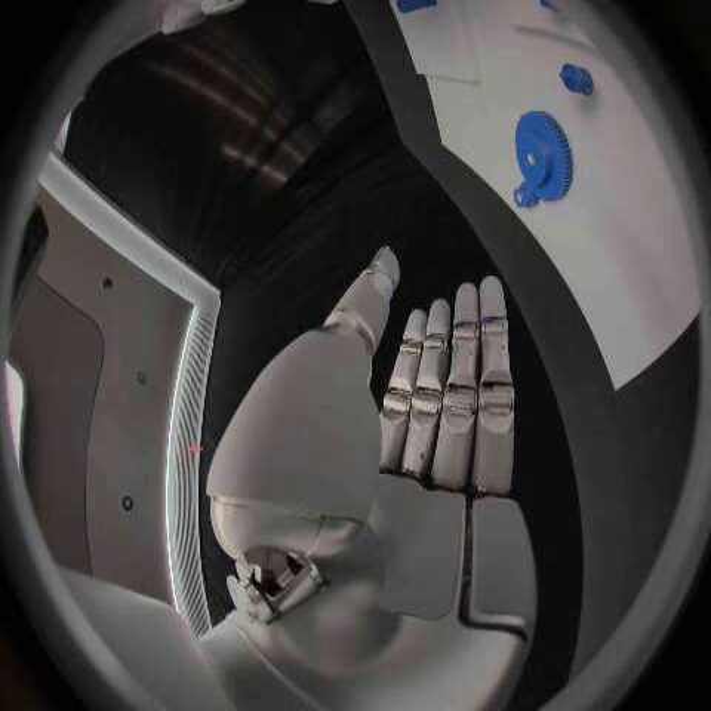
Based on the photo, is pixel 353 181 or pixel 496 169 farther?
pixel 353 181

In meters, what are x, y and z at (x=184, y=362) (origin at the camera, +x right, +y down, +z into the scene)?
(-1.273, 0.033, 1.159)

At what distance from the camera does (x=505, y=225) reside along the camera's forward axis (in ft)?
0.664

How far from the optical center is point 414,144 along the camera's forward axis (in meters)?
0.376

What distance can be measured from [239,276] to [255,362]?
0.857 metres

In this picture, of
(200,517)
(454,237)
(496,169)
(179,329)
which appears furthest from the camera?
(179,329)

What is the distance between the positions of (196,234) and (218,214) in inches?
11.22

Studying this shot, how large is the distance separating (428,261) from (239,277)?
4.902 feet

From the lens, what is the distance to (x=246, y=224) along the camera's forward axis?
118.0 centimetres

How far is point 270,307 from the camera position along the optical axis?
41.68 inches

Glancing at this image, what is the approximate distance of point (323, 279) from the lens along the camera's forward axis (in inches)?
34.96

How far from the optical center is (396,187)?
825 millimetres

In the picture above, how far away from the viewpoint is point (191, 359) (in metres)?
1.219

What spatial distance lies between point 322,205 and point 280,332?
0.678 m

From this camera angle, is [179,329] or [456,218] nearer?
[456,218]

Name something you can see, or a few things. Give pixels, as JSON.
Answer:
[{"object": "gear", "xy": [539, 150]}]

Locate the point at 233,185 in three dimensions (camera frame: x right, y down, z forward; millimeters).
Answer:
(-776, -855, 944)

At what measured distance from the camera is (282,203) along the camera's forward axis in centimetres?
111.2
